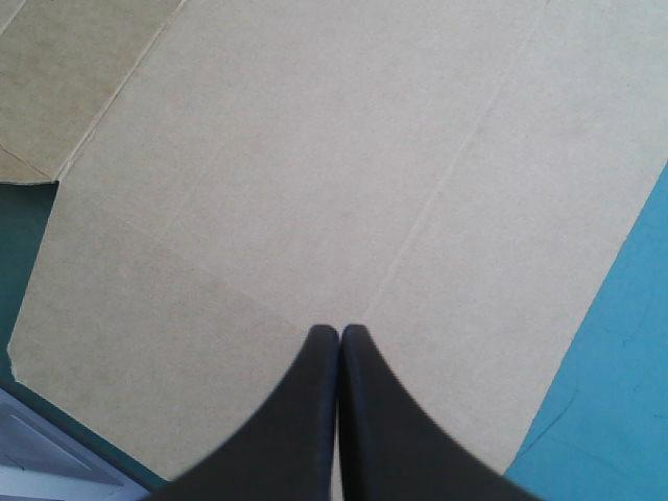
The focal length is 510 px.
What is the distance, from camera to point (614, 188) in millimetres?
285

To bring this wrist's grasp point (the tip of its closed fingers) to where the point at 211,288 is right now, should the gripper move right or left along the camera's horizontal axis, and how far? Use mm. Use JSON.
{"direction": "left", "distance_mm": 68}

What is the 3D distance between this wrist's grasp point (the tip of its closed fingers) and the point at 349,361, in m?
0.024

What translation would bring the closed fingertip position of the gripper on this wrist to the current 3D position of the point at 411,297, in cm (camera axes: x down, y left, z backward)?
(0.7, -4.1, -15.6)

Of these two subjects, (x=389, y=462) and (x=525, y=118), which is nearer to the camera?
(x=389, y=462)

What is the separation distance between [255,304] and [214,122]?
0.354 feet

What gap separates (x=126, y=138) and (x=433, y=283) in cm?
19.3

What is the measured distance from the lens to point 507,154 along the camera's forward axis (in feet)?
0.953

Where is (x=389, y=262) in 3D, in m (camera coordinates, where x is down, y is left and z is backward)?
(0.020, -0.031, -0.282)

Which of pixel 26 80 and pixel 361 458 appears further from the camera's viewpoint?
pixel 26 80

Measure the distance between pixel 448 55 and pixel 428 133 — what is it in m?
0.049

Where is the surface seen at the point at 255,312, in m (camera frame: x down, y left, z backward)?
(0.047, 0.042, -0.280)

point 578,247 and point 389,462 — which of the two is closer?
point 389,462

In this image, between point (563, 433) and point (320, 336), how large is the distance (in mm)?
213

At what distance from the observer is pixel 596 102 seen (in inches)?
11.56

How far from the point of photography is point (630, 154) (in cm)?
28.8

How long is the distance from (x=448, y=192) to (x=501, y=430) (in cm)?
12.7

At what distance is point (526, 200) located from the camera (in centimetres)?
28.6

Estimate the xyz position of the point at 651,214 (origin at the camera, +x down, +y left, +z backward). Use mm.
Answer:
(-6, -173, -282)

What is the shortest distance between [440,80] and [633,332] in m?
0.171

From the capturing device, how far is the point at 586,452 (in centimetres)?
26.4

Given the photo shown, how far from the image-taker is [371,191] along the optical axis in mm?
289

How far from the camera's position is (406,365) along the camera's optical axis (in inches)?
10.73

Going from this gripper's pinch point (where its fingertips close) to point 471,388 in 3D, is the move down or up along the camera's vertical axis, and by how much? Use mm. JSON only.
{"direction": "down", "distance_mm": 52}

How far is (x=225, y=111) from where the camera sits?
0.301 m
